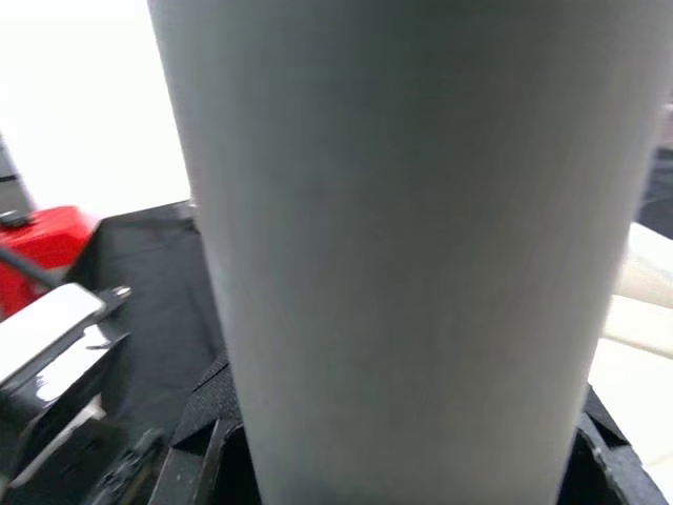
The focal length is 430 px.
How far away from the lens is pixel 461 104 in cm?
3.7

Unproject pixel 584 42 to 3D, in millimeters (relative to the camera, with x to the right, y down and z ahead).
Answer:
(21, -18, 37)

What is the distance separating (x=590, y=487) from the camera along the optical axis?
0.064 metres

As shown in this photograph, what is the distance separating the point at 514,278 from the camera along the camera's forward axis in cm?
4.4

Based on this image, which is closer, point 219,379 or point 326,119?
point 326,119

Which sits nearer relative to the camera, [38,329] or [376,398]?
[376,398]

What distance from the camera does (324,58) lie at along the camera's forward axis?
3.6cm

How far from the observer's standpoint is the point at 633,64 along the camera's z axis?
0.038 metres

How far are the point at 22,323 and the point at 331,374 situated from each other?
111 mm

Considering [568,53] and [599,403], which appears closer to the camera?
[568,53]

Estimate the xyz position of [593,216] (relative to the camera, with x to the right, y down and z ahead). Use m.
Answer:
(0.026, -0.003, 0.043)

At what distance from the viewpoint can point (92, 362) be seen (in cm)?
12.9

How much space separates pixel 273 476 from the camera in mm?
61

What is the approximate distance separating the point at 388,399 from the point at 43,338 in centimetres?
11.2

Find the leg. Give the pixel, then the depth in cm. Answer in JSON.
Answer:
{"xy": [409, 233], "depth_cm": 4.1}

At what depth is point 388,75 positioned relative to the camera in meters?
0.036

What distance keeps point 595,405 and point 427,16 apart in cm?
6.6

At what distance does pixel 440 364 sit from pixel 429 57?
0.104ft
